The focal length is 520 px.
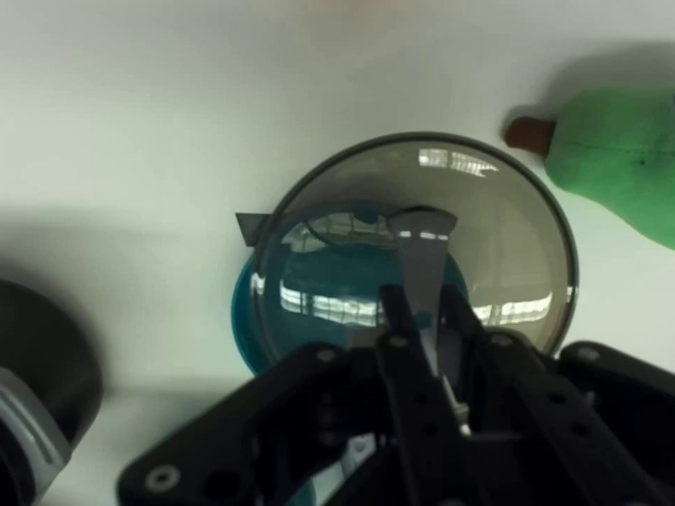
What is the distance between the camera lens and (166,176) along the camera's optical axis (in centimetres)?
24.2

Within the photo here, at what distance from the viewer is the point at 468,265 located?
0.579 feet

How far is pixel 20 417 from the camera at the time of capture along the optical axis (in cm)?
19.6

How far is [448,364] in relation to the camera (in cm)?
14.9

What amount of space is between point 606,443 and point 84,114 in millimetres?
233

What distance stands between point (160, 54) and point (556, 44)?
6.66 inches

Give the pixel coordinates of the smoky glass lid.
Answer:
(477, 235)

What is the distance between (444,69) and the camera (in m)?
0.224

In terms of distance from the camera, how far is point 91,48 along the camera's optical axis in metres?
0.219

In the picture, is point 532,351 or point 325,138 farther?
point 325,138

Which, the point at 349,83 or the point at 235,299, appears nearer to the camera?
the point at 349,83

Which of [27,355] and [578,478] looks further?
[27,355]

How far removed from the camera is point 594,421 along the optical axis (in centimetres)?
9.3

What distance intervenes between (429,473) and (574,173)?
0.171 meters

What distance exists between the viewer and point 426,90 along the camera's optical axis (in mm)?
228

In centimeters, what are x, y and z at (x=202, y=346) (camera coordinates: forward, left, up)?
(28.3, 7.5, -5.2)

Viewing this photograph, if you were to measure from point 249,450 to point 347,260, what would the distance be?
9.2cm

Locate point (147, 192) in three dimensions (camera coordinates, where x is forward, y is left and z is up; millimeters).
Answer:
(245, 91, 29)
